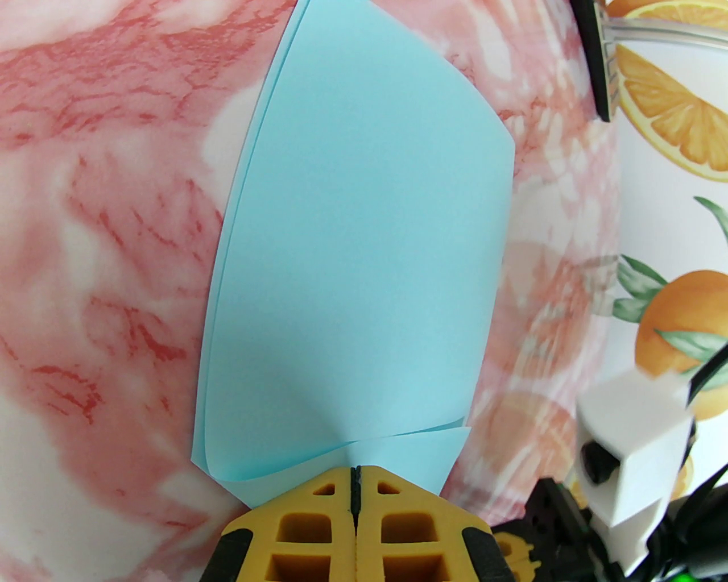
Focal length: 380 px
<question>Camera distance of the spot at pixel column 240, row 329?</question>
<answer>66 mm</answer>
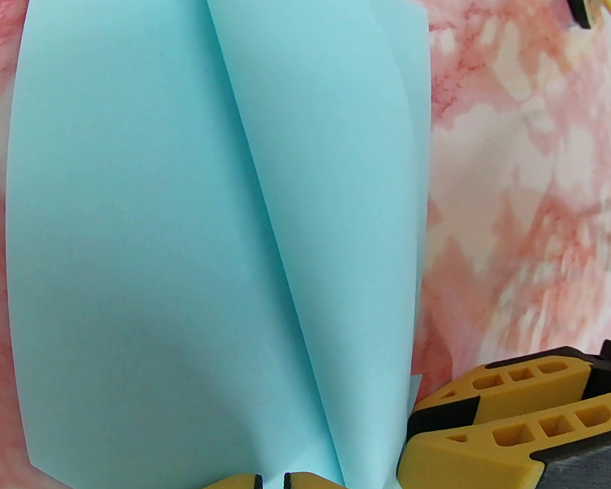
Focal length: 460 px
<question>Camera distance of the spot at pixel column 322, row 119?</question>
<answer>83 mm</answer>
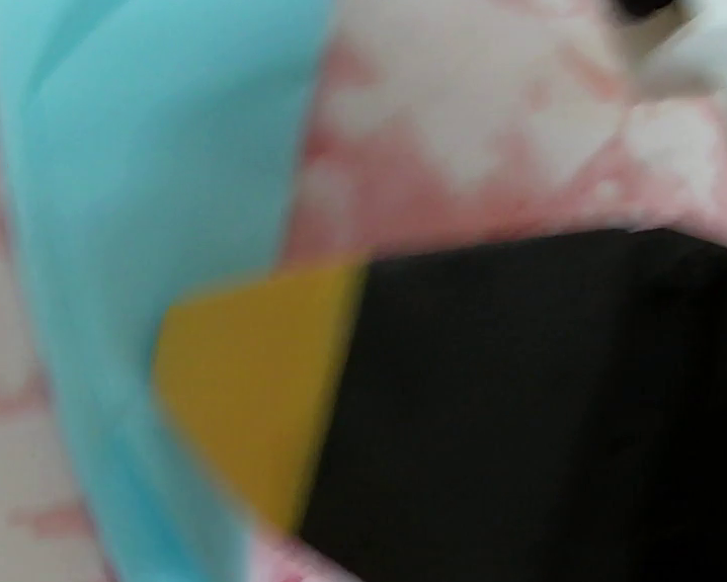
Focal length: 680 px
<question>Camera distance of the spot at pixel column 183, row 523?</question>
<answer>110 mm</answer>
